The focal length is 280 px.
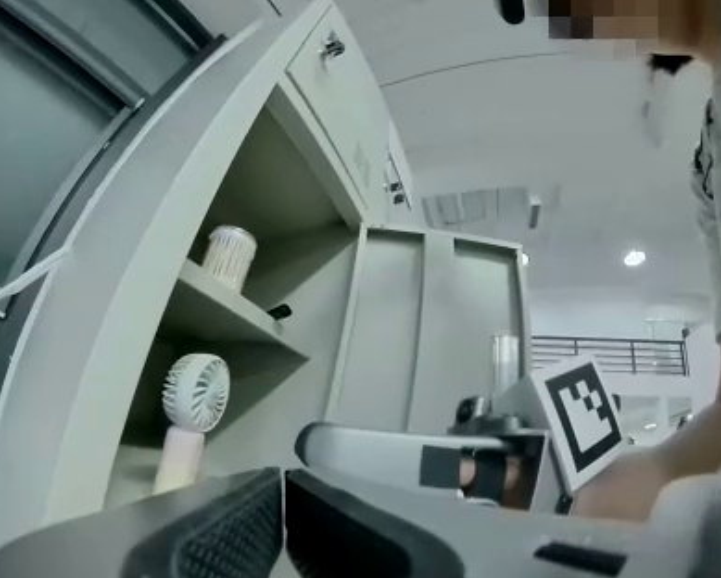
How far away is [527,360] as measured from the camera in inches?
14.15

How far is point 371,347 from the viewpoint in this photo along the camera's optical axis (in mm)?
376

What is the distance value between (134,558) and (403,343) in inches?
14.32

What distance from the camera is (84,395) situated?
0.09 metres

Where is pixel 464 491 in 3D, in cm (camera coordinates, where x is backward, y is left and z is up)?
(-11.9, -5.7, -9.7)

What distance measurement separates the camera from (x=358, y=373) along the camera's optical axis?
35.9 cm

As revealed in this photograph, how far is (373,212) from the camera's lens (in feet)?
1.69

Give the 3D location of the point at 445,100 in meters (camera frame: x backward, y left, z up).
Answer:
(-1.721, -0.587, 1.201)

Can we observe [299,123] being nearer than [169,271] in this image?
No

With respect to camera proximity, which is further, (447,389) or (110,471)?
(447,389)

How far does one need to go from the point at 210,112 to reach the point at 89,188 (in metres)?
0.73

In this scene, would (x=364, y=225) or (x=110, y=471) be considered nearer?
(x=110, y=471)

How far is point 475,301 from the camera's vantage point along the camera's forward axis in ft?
1.37

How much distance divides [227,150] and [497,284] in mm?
400

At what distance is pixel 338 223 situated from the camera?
51.6 cm

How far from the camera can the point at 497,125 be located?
1.76m

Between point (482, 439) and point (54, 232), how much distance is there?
0.93 meters
